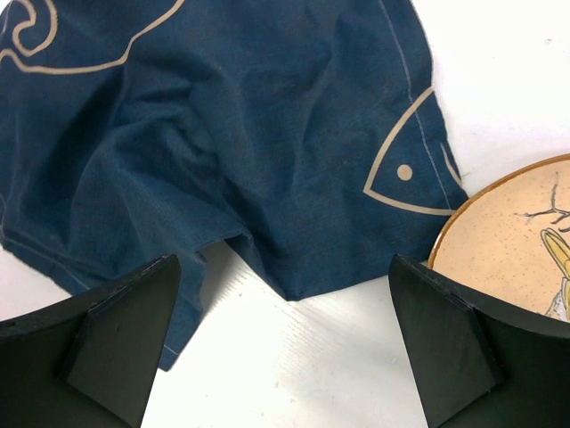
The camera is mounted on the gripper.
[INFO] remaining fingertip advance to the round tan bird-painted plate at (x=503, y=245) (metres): 0.07
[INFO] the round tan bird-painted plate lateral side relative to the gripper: right
